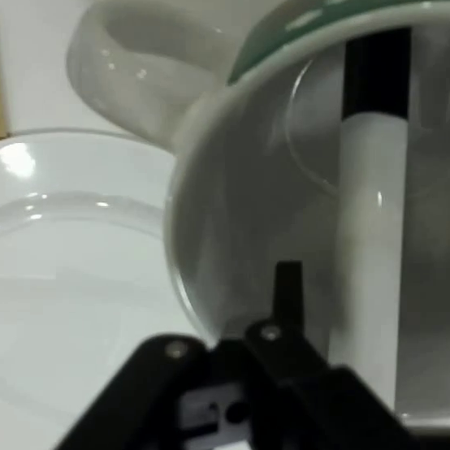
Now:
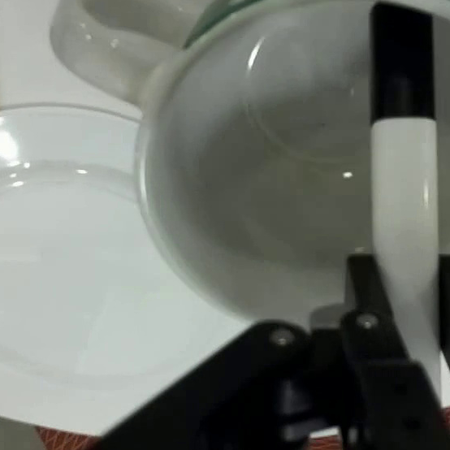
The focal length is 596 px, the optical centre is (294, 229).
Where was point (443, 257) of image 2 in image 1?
moved
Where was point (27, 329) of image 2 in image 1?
[41, 373]
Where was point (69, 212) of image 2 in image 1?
[89, 248]
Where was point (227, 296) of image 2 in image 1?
hidden
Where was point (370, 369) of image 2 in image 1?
on the gripper
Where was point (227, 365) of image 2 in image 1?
on the gripper
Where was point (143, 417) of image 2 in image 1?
on the gripper
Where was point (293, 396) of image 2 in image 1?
on the gripper
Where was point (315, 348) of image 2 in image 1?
on the gripper
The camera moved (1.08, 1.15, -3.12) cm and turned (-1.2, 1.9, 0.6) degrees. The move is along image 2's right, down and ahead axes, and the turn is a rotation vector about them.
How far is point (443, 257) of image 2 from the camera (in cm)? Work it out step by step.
In image 1: it moved, so can't triangulate
Estimated depth ≈ 16.2 cm
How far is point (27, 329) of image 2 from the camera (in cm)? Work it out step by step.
In image 1: (41, 373)
Lens distortion: small
Without the rotation = (41, 373) rotated by (1.2, -1.9, -0.6) degrees = (20, 365)
Parallax in y = 365 - 329 = 36 px
Pixels from centre = 365 - 229 = 136 px
Depth = (focal length × move down - pixels from centre × move ahead) / parallax = (596 × 1.15 - 136 × (-3.12)) / 36 = (685.4 - (-424.32)) / 36 = 1109.72 / 36 = 30.8 cm
